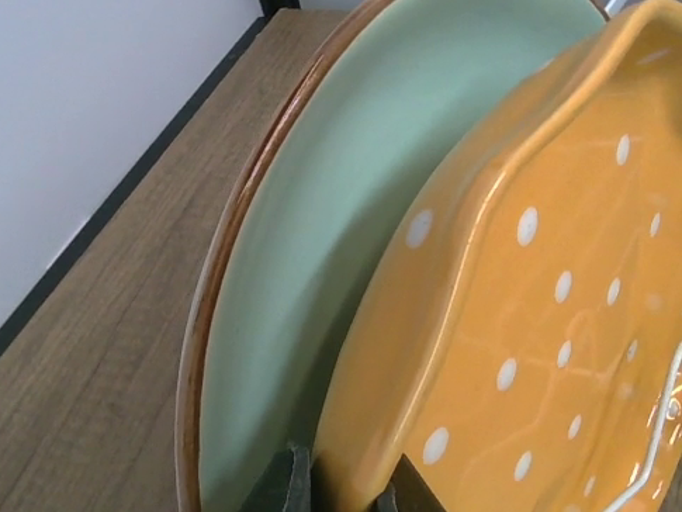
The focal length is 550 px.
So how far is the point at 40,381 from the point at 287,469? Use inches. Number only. 11.4
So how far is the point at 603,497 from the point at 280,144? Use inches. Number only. 6.7
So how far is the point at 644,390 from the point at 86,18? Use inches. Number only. 16.2
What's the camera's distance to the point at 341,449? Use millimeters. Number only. 79
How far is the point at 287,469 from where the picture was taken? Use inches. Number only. 3.2
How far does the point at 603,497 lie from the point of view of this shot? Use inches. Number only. 7.2
